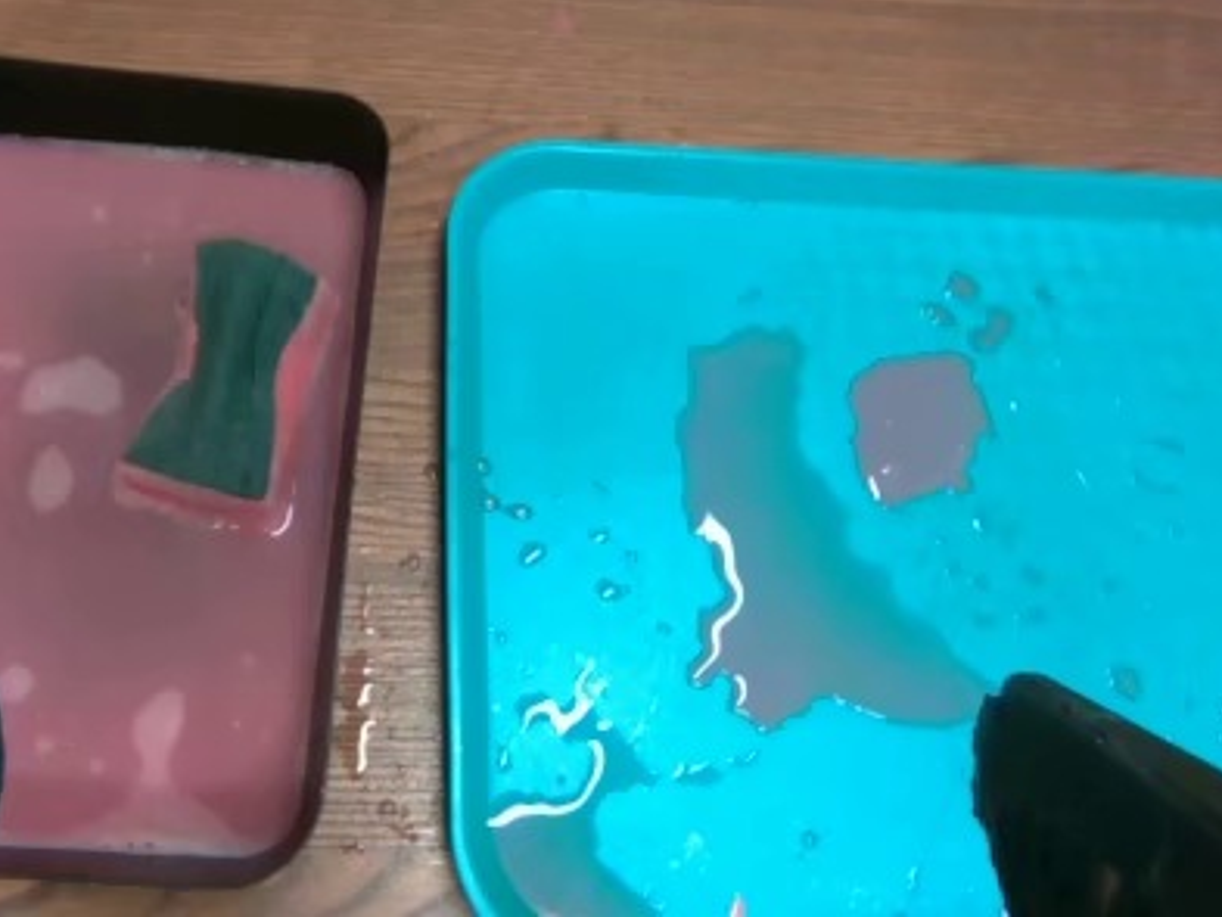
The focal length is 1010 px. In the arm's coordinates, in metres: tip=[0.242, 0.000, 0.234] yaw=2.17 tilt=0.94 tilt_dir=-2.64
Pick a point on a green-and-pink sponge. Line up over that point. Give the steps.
Green-and-pink sponge: at (231, 380)
Where the gripper would land: (385, 827)
Gap right in the picture ≈ -0.058 m
Gap up in the picture ≈ 0.134 m
Picture right, in the arm's axes = (cos(yaw), sin(yaw)) = (cos(2.17), sin(2.17)) = (-0.564, 0.826)
Picture up, in the arm's axes = (-sin(yaw), cos(yaw)) = (-0.826, -0.564)
Move = gap right × picture right + gap up × picture up = -0.058 × (-0.564, 0.826) + 0.134 × (-0.826, -0.564) = (-0.078, -0.123) m
Target = tip + move = (0.242, 0.000) + (-0.078, -0.123) = (0.164, -0.123) m
Distance to move = √((-0.078)² + (-0.123)²) = 0.146 m
Lined up before moving (within 0.02 m)? 0.146 ≥ 0.02, so no
